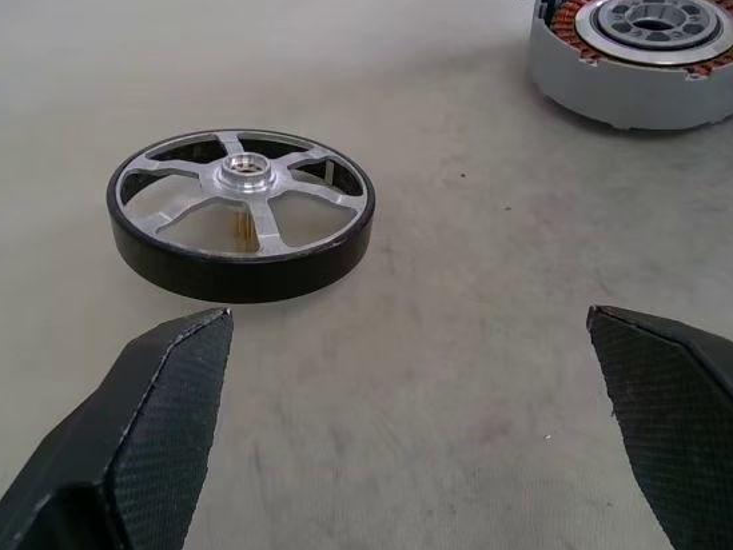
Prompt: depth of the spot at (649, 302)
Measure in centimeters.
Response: 15.4 centimeters

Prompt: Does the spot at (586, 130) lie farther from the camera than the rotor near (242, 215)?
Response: yep

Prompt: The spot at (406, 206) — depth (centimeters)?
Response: 18.7 centimeters

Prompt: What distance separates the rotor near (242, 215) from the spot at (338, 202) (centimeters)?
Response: 2.9 centimeters

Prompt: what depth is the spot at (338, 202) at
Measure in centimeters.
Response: 15.8 centimeters

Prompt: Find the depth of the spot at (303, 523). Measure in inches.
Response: 4.7 inches

